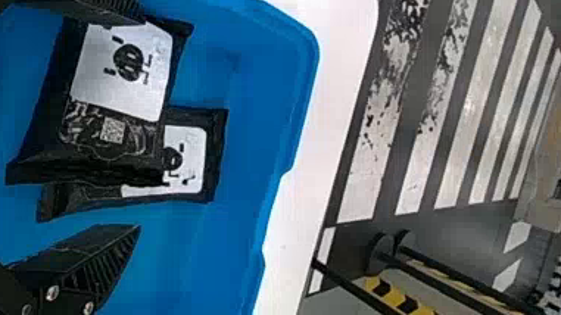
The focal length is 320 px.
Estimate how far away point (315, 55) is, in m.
0.264
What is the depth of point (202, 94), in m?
0.291
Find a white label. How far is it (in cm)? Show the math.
Location: (140, 46)
Edges: (82, 54), (168, 78)
Size in the image = √((168 - 82)² + (78 - 54)²) = 89 px
True size ≈ 5.5 cm
Distance from the camera = focal length × true size / size in the image = 320 × 5.5 / 89 = 19.8 cm
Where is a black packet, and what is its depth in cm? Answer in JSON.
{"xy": [195, 125], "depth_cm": 27.1}
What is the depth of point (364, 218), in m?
2.084
